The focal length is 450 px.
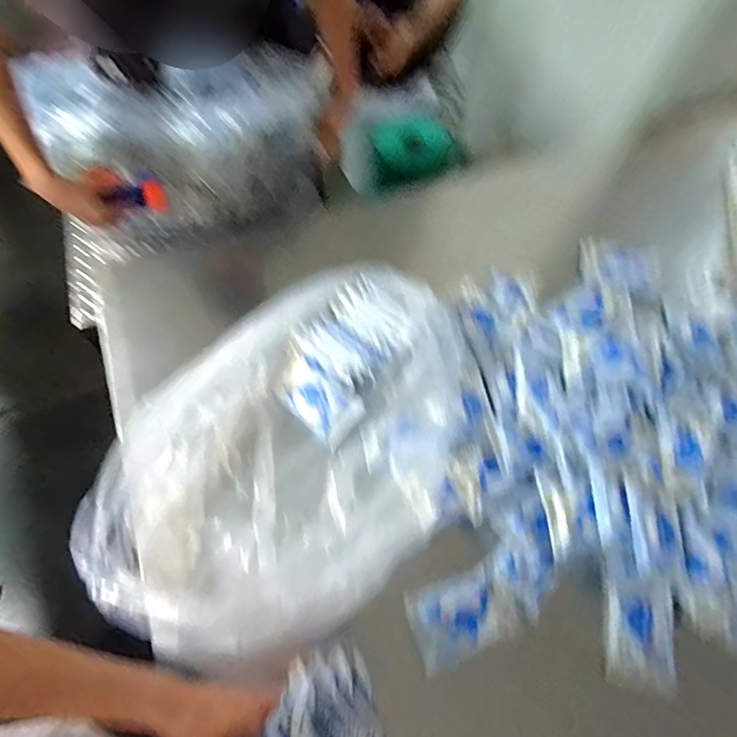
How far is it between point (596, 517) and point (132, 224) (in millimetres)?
1151

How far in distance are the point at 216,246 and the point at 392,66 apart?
1017 millimetres

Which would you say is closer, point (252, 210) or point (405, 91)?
point (252, 210)

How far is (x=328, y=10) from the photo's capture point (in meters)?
1.064

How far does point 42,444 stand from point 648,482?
174.4 cm

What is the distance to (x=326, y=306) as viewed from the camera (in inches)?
29.08

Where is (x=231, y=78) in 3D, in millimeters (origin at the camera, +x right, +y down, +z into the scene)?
(-309, -644, 1046)

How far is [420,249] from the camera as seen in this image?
156.5 cm

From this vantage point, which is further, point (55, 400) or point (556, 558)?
point (55, 400)

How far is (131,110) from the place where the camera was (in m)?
1.010

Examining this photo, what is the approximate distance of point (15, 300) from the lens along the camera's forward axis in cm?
151.9

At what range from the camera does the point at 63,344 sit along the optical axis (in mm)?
1550

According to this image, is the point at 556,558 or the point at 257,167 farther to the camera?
the point at 257,167

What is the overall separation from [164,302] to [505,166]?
108.3cm

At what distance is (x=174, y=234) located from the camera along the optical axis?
46.41 inches

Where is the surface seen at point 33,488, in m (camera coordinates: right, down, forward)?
(-1.194, 0.429, 1.531)

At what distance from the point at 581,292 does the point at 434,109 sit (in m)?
1.311

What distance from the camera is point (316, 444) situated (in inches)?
27.15

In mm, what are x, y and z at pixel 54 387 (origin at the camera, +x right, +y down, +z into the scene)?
(-1093, 70, 1526)

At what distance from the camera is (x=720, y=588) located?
0.622 meters

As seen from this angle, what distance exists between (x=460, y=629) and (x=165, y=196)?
1.081 m

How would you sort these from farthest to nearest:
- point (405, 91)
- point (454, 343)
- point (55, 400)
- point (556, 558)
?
point (405, 91), point (55, 400), point (454, 343), point (556, 558)

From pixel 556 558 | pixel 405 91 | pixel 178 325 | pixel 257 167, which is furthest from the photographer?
pixel 405 91
